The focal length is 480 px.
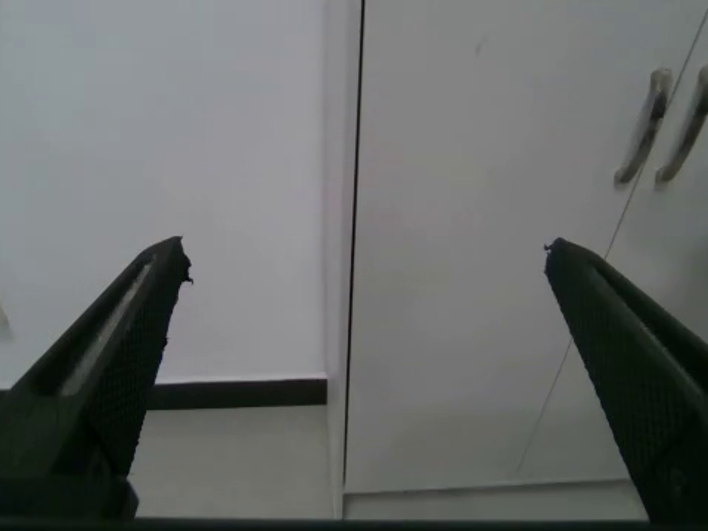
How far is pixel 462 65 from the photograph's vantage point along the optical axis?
1.120 ft

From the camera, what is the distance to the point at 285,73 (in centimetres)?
58.1

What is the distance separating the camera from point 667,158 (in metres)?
0.40

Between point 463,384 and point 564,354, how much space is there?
113mm

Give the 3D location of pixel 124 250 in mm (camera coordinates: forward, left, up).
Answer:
(672, 331, 22)

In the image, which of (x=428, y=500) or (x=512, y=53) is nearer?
(x=512, y=53)

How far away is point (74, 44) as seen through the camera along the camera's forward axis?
0.54 metres

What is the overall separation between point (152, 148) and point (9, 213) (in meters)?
0.22

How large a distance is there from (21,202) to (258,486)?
0.55 metres

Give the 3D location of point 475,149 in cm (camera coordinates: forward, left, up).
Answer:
(37.9, -9.4, 9.0)

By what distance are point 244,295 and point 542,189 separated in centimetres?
47.9

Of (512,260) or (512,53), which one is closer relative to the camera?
(512,53)

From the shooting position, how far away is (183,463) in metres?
0.77

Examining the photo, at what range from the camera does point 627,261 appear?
0.46 meters

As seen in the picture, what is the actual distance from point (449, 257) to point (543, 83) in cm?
15.7

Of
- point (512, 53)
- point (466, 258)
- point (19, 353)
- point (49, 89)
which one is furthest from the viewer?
point (19, 353)

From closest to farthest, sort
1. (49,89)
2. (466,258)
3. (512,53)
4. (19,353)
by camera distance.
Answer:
(512,53) → (466,258) → (49,89) → (19,353)

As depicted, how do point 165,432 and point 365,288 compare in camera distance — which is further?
point 165,432

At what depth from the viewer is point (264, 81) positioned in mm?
583

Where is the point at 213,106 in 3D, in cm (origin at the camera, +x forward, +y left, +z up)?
(59.1, 17.6, 19.7)

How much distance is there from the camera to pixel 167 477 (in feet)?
2.48

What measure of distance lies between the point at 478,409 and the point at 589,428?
0.17 m

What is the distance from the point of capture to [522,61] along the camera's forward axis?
346mm
